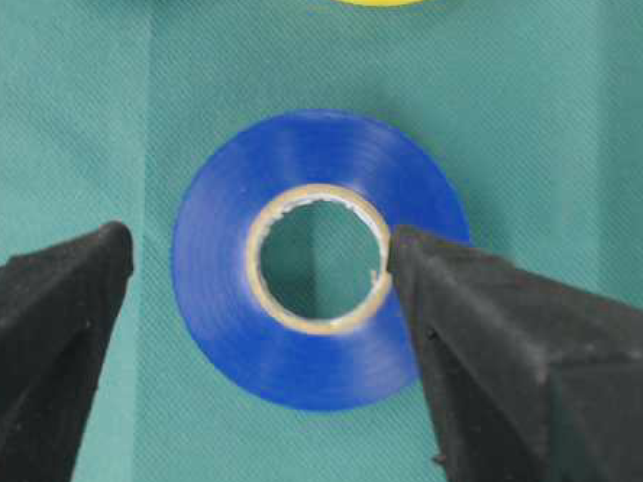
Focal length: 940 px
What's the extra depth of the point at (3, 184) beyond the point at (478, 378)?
The point at (3, 184) sits 0.139 meters further back.
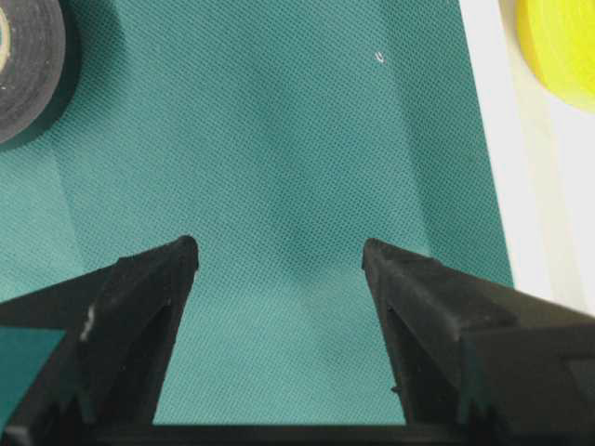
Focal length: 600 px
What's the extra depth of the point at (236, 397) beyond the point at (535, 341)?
The point at (236, 397) sits 0.136 meters further back.
